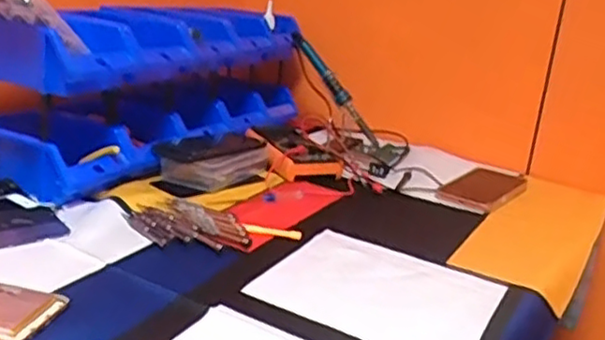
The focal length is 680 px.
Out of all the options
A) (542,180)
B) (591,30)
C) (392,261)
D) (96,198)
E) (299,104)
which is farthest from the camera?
(299,104)

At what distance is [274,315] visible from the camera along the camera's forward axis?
1.891 ft

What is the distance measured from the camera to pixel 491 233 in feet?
2.822

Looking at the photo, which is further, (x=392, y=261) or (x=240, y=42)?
(x=240, y=42)

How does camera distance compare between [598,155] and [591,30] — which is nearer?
[591,30]

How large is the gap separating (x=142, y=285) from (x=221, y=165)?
0.314 metres

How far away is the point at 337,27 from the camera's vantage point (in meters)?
1.234

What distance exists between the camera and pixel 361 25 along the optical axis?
1.184 meters

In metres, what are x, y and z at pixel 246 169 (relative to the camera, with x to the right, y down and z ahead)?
(-0.077, -0.001, 0.933)

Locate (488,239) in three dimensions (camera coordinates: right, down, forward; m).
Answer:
(0.233, 0.087, 0.860)

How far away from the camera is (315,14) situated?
1.195 metres

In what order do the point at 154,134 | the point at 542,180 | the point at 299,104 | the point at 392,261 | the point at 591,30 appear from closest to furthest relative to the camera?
1. the point at 591,30
2. the point at 392,261
3. the point at 154,134
4. the point at 542,180
5. the point at 299,104

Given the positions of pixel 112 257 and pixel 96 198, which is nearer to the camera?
pixel 112 257

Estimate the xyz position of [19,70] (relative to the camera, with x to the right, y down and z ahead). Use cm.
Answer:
(-31.7, -11.1, 75.2)

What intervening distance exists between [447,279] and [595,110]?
1.044 feet

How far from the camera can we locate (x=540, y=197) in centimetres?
103.6

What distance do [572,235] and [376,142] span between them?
358 millimetres

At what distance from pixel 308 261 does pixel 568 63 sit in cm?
35.8

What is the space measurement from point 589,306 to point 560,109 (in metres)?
0.400

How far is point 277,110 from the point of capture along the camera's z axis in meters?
1.194

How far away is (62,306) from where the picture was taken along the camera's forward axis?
21.50 inches

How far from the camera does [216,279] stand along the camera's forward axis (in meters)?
0.619

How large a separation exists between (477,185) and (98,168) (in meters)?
0.512
